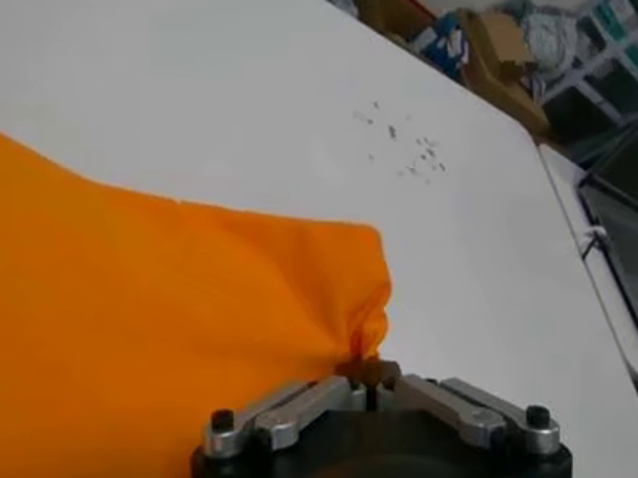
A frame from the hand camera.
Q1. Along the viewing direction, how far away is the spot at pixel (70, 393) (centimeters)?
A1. 18.9 cm

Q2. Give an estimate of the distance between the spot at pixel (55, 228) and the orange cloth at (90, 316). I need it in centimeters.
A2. 4.3 cm

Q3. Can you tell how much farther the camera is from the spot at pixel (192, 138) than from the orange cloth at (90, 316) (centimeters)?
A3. 8.8 cm

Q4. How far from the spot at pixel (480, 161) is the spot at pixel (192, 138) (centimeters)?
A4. 36.9 cm

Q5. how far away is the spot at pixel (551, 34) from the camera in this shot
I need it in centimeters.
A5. 207.3 cm

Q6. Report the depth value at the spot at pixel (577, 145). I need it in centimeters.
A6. 254.1 cm

